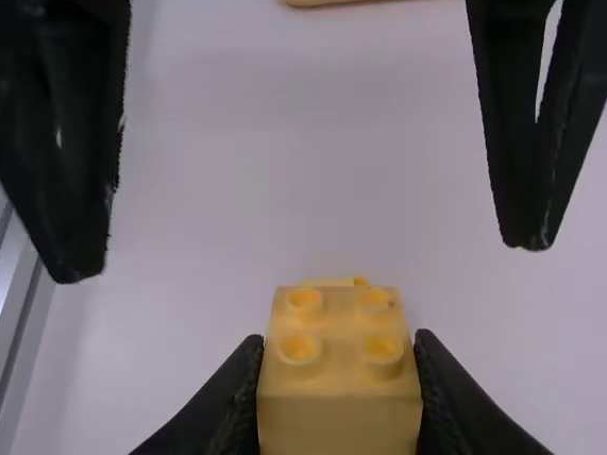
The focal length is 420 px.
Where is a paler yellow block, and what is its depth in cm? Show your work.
Pixel: (338, 388)
Edges: (262, 368), (416, 368)
Apparent size = 416 - 262 = 154 px
Real size: about 3.0 cm
Depth = focal length * real size / apparent size = 420 * 3.0 / 154 = 8.2 cm
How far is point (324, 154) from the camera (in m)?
0.34
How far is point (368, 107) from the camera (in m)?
0.36
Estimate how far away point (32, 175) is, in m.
0.07
